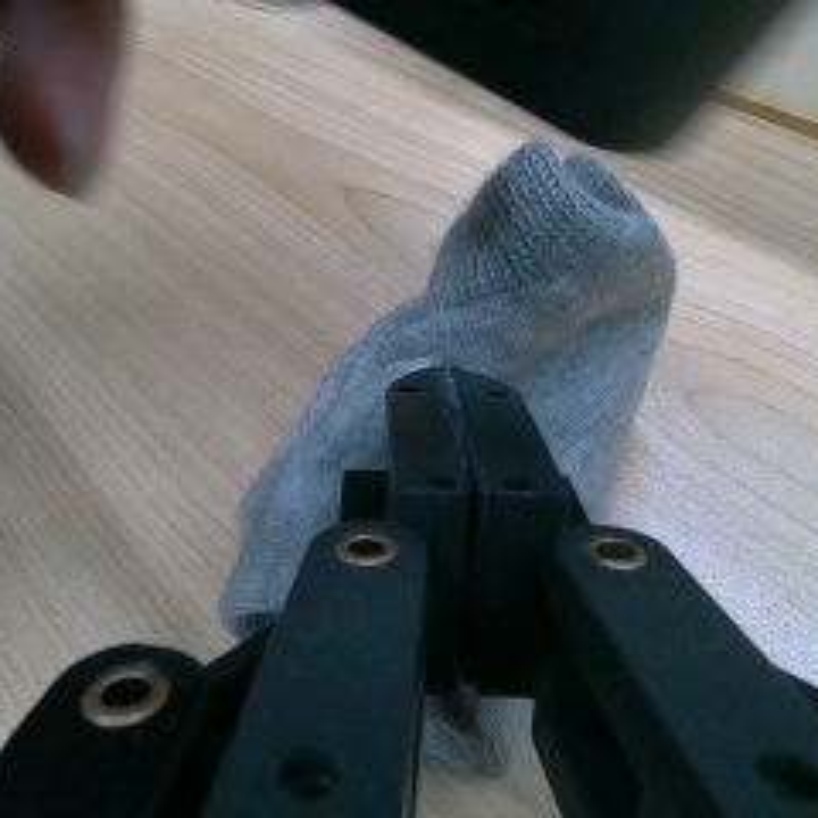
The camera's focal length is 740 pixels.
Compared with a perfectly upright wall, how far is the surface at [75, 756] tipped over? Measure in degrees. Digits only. 59
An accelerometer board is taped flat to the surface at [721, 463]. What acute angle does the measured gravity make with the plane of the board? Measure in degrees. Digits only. 90
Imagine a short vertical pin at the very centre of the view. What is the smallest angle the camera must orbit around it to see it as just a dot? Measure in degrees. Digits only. 37
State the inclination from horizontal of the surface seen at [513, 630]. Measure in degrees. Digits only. 54
